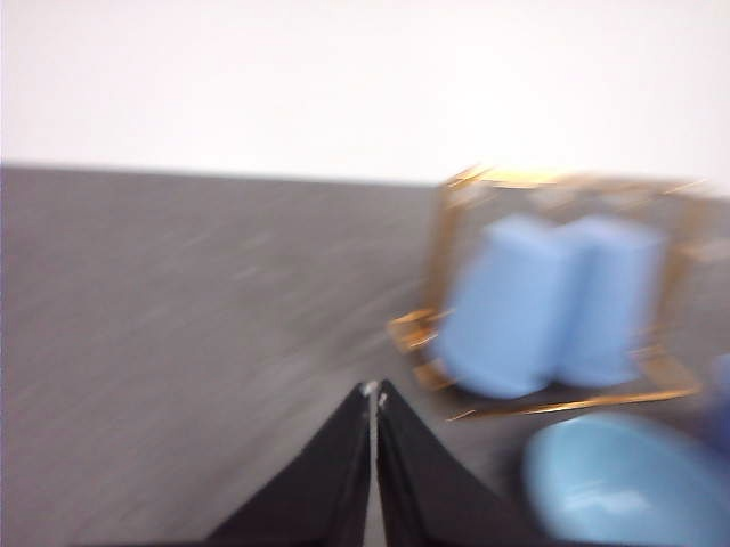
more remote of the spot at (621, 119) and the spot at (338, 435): the spot at (621, 119)
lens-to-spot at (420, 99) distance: 29.8 inches
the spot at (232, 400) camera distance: 14.7 inches
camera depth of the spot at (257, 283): 19.4 inches
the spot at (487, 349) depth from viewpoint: 14.2 inches
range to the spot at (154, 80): 26.4 inches
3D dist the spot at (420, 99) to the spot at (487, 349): 19.7 inches
